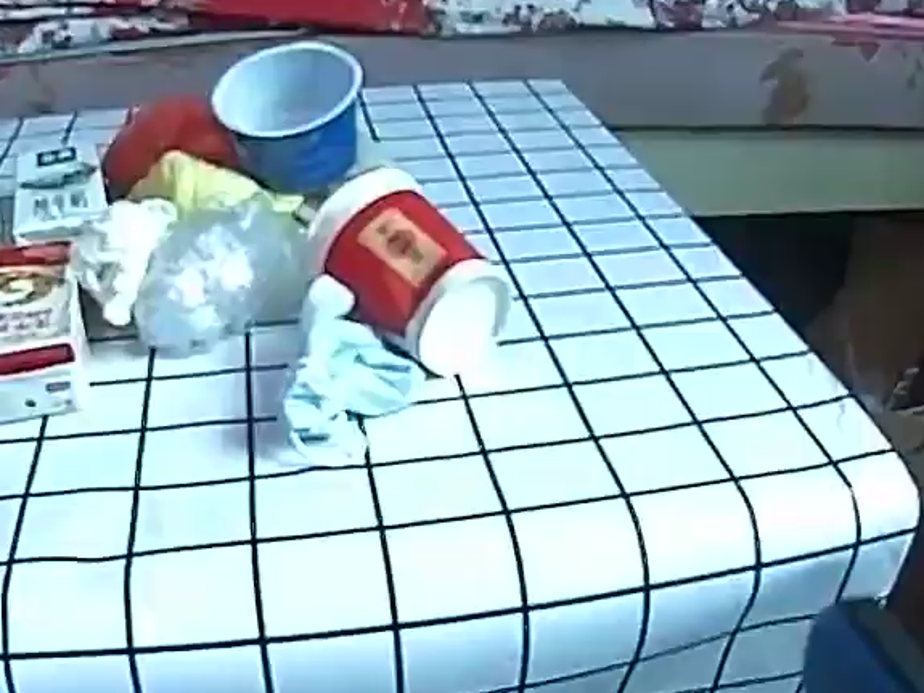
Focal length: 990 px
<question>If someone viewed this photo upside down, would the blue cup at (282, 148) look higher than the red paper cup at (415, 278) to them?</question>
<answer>No.</answer>
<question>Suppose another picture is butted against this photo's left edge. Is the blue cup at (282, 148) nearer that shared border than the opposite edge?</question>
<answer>Yes.</answer>
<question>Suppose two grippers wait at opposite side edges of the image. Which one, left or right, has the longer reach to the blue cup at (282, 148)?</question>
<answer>Right.</answer>
